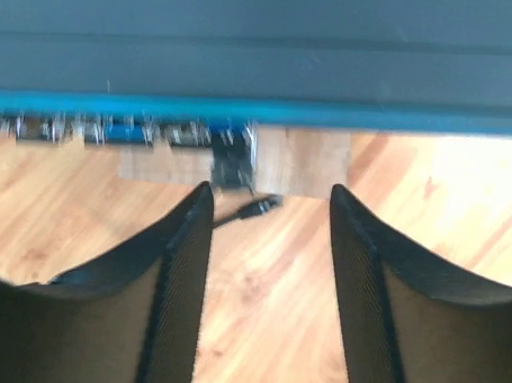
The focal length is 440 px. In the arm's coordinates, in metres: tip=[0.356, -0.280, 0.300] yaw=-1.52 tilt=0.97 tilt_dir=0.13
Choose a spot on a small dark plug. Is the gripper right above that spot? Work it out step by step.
Small dark plug: pixel (230, 165)
Where the gripper would land: (306, 186)
Error right in the image ≈ -0.010 m
Error up in the image ≈ 0.009 m
Image right, in the arm's axes = (cos(yaw), sin(yaw)) = (cos(-1.52), sin(-1.52)) = (0.051, -0.999)
Image up, in the arm's axes = (-sin(yaw), cos(yaw)) = (0.999, 0.051)
Move = error right × image right + error up × image up = -0.010 × (0.051, -0.999) + 0.009 × (0.999, 0.051) = (0.008, 0.010) m
New position = tip + move = (0.356, -0.280) + (0.008, 0.010) = (0.364, -0.270) m
Length of the move = √(0.008² + 0.010²) = 0.013 m
Lined up (within 0.02 m)? 0.013 < 0.02, so yes
